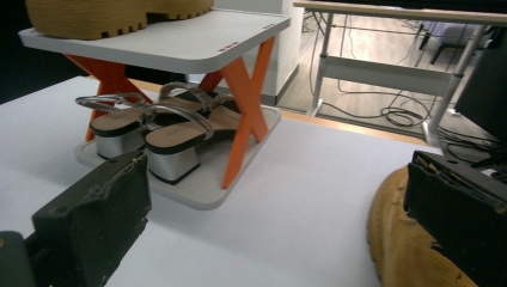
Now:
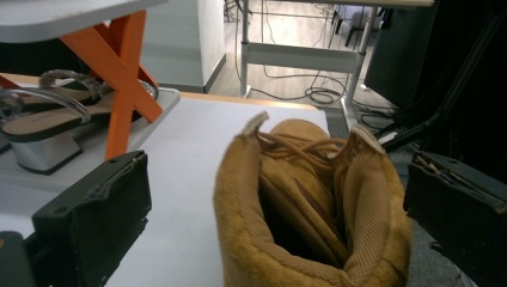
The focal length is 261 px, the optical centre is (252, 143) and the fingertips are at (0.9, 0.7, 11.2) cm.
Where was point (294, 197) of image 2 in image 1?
out of view
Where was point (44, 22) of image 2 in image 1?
[216, 55]
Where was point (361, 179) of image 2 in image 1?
out of view
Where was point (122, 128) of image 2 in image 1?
[241, 149]
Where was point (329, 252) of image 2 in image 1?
out of view
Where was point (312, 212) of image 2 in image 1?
out of view
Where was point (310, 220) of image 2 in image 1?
out of view
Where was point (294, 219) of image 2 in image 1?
out of view
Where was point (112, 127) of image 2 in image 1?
[235, 148]
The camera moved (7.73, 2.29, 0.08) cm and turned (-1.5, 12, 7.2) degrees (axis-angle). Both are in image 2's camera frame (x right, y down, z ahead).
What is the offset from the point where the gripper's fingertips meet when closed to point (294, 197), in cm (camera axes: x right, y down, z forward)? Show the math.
Same point in image 1: out of view, so can't triangulate
Depth ≈ 13.4 cm
Right of the camera = (x − centre x) × depth / focal length = (294 − 252) × 13.4 / 261 = 2.2 cm
Down from the camera = (y − centre y) × depth / focal length = (197 − 143) × 13.4 / 261 = 2.8 cm
From the fingertips = (right, down, depth) − fingertips = (2.2, 2.8, 13.4) − (0.9, 0.7, 11.2) = (1.3, 2.1, 2.2) cm
Would the fingertips close on that exact spot? no
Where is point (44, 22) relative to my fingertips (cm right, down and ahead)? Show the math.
Same point in image 1: (216, 55)
Lens distortion: small
Without the rotation = (216, 55) rotated by (1.5, -12, -7.2) degrees = (145, 51)
Parallax in x = 145 − 44 = 101 px
Pixels from centre = 145 − 252 = -107 px
Depth = (focal length × move right − pixels from centre × move ahead) / parallax = (261 × 7.73 − (-107) × 0.08) / 101 = (2017.53 − (-8.56)) / 101 = 2026.09 / 101 = 20.1 cm
Right of the camera ≈ -16.2 cm
Down from the camera ≈ -9.4 cm
From the fingertips = (right, down, depth) − fingertips = (-16.2, -9.4, 20.1) − (0.9, 0.7, 11.2) = (-17.1, -10.1, 8.9) cm
Would the fingertips close on that exact spot? no
